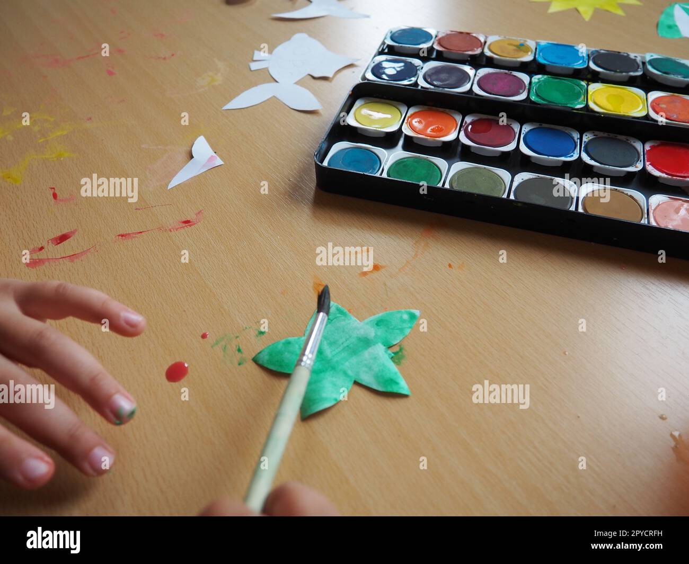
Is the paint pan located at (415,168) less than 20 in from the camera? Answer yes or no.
yes
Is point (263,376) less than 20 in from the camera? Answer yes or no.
yes
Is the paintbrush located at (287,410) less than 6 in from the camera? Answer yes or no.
no
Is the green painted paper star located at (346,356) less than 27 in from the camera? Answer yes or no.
yes
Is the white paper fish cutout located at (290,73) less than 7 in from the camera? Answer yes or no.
no
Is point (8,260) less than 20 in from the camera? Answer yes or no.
yes
